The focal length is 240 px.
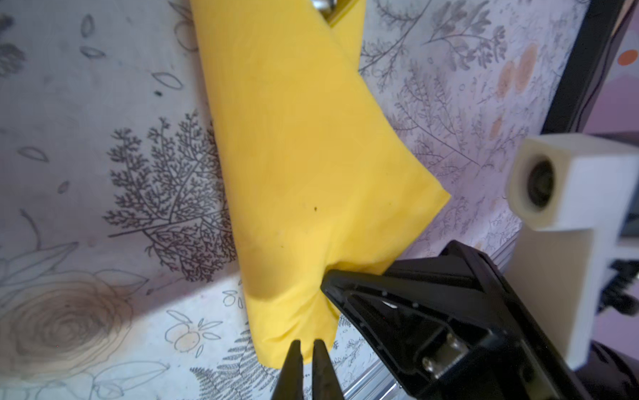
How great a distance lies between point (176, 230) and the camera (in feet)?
0.292

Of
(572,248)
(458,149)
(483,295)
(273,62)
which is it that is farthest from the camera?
(458,149)

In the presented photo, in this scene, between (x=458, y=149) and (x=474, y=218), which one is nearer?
(x=458, y=149)

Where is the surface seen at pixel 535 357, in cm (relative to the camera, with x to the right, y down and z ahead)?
(9.1, 6.2, 10.2)

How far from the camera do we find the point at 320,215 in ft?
0.345

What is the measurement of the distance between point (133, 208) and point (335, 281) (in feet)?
0.321

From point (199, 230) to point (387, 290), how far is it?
0.093 metres

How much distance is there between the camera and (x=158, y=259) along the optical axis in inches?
3.45

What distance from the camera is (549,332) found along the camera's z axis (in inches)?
4.25

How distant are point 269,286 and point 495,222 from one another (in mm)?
353

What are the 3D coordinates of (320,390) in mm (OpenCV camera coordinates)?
(0, 51, 66)

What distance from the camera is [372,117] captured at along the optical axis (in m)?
0.100

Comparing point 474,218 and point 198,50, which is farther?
point 474,218

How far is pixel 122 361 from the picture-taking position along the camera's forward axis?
0.090 metres

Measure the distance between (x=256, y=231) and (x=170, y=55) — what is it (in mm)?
60

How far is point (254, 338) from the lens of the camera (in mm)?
118

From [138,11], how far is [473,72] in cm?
20.4

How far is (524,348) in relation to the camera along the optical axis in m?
0.104

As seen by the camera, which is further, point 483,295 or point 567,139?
point 483,295

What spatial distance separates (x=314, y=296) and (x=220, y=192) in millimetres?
74

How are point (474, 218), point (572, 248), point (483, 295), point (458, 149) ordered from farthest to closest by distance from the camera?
point (474, 218), point (458, 149), point (483, 295), point (572, 248)

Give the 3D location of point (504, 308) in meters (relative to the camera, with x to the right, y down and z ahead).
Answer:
(0.088, 0.049, 0.116)

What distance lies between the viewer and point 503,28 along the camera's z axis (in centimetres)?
19.1
